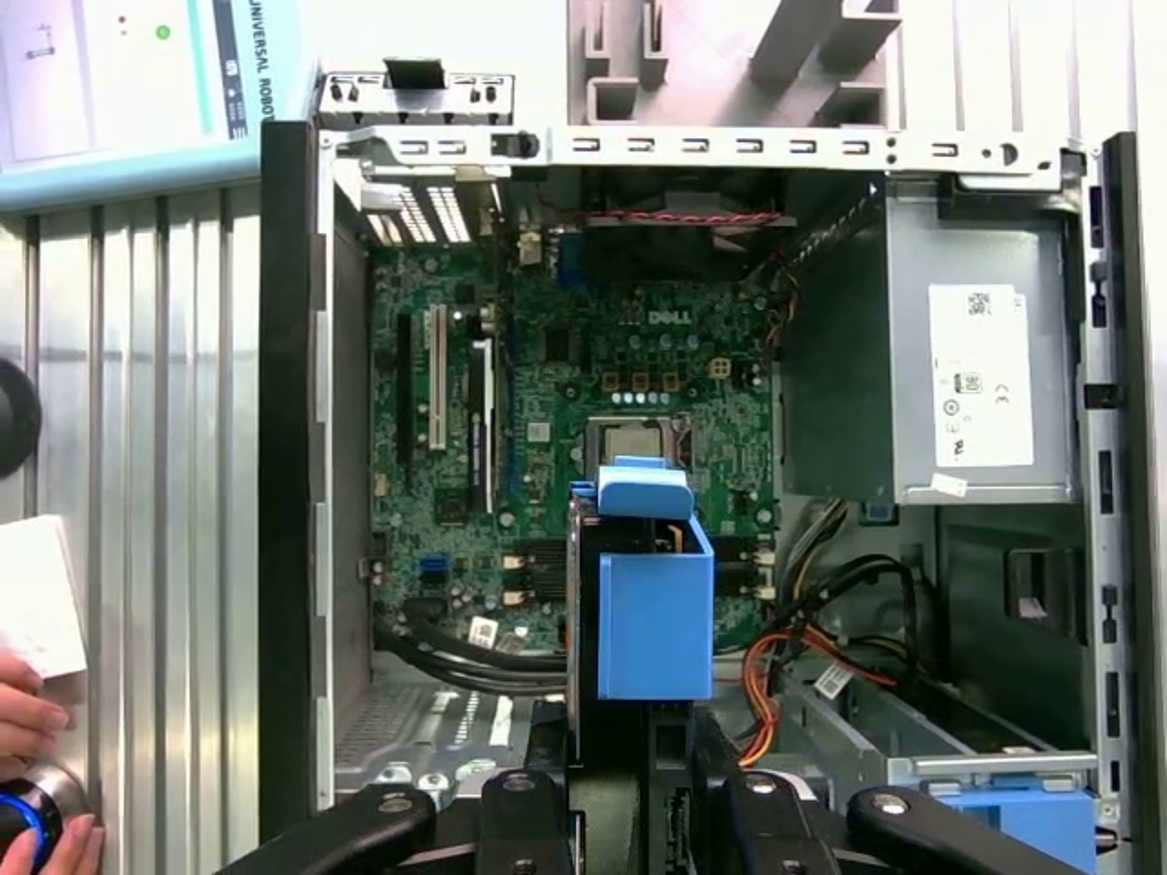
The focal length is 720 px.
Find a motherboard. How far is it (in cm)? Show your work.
Position in the image: (520, 372)
Endpoints: (372, 442), (772, 442)
Size in pixels = 772 - 372 = 400 px
True size ~ 24.2 cm
Distance = focal length * true size / size in pixels = 720 * 24.2 / 400 = 43.6 cm
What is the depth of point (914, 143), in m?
0.29
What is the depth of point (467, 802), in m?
0.11
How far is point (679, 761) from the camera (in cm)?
12.4
